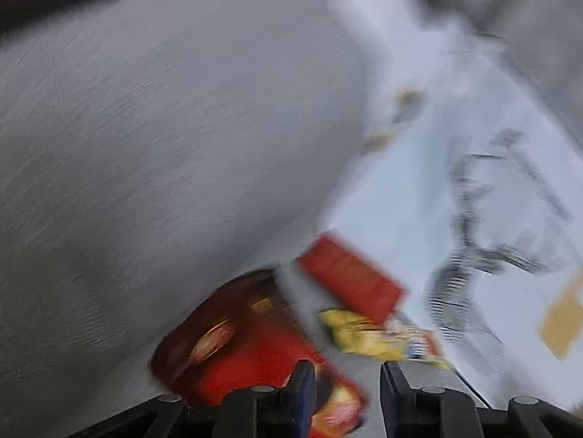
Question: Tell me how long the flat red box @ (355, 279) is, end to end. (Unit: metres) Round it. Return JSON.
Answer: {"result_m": 0.08}

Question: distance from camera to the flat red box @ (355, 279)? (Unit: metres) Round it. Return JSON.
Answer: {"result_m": 0.32}

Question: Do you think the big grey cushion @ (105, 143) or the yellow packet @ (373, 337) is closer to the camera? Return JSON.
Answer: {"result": "big grey cushion"}

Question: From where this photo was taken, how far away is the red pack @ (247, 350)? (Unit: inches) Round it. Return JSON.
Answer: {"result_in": 9}

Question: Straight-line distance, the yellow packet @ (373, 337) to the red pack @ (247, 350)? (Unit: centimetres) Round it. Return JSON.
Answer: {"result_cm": 10}

